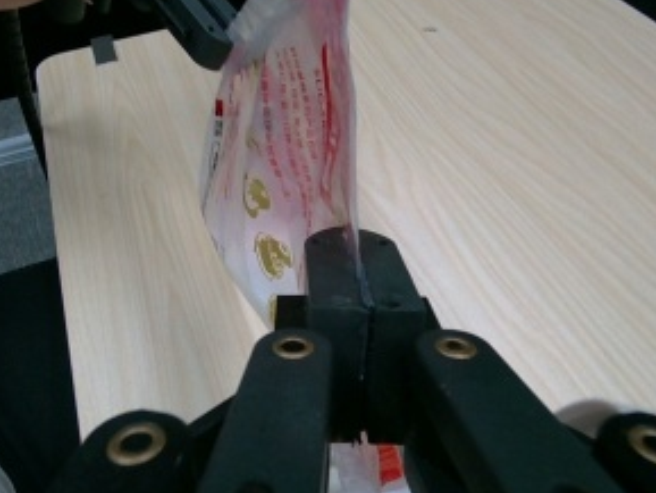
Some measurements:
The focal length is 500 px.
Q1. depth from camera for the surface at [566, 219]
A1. 35.8 cm.

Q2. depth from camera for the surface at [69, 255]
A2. 33.2 cm.

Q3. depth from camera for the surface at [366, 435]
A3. 8.6 cm.

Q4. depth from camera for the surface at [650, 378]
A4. 29.2 cm.

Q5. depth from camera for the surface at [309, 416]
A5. 6.0 cm.

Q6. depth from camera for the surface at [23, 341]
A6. 37.4 cm.

